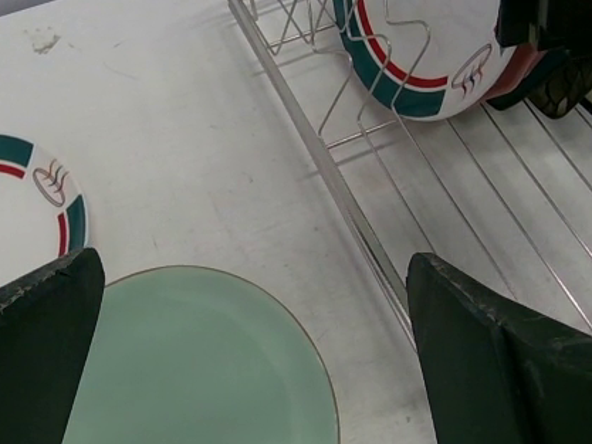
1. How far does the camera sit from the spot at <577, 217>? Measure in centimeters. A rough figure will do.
40 centimeters.
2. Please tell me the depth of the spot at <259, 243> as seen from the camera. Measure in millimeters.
397 millimeters.
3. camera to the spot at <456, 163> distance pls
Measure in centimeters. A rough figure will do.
42 centimeters.
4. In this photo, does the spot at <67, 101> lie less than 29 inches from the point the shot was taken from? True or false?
True.
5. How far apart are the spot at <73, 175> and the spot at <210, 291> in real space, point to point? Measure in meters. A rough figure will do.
0.16 meters.
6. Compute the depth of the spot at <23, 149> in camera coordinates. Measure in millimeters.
415 millimeters.
